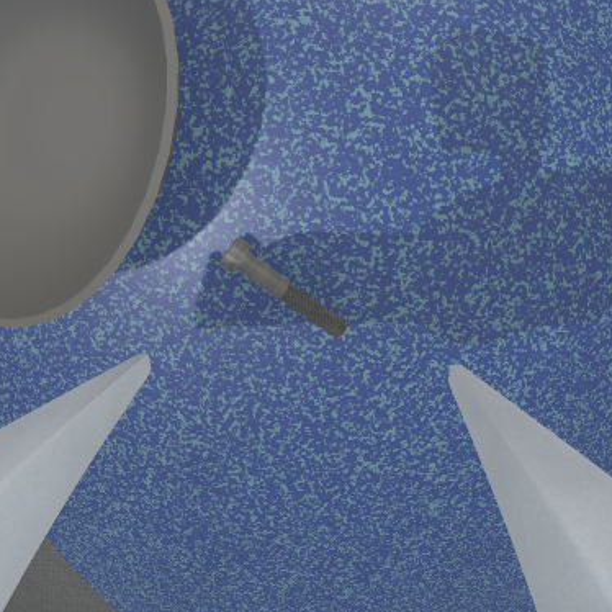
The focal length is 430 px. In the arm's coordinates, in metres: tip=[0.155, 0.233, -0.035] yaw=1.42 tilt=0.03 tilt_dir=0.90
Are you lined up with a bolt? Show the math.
Bolt: at (280, 287)
Where the gripper would land: (300, 330)
Gap right in the image: about -0.007 m
Gap up in the image: about 0.020 m
Image right, in the arm's axes = (cos(yaw), sin(yaw)) = (cos(1.42), sin(1.42)) = (0.150, 0.989)
Image up, in the arm's axes = (-sin(yaw), cos(yaw)) = (-0.989, 0.150)
Move = gap right * image right + gap up * image up = -0.007 * (0.150, 0.989) + 0.020 * (-0.989, 0.150) = (-0.021, -0.004) m
Goal = tip + move = (0.155, 0.233) + (-0.021, -0.004) = (0.134, 0.229) m
Distance to move = sqrt((-0.021)^2 + (-0.004)^2) = 0.021 m
Lined up (within 0.02 m)? 0.021 >= 0.02, so no
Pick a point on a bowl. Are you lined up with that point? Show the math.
Bowl: at (28, 118)
Where the gripper would land: (300, 330)
Gap right in the image: about -0.113 m
Gap up in the image: about 0.087 m
Image right, in the arm's axes = (cos(yaw), sin(yaw)) = (cos(1.42), sin(1.42)) = (0.150, 0.989)
Image up, in the arm's axes = (-sin(yaw), cos(yaw)) = (-0.989, 0.150)
Move = gap right * image right + gap up * image up = -0.113 * (0.150, 0.989) + 0.087 * (-0.989, 0.150) = (-0.103, -0.099) m
Goal = tip + move = (0.155, 0.233) + (-0.103, -0.099) = (0.052, 0.134) m
Distance to move = sqrt((-0.103)^2 + (-0.099)^2) = 0.143 m
Lined up (within 0.02 m)? 0.143 >= 0.02, so no
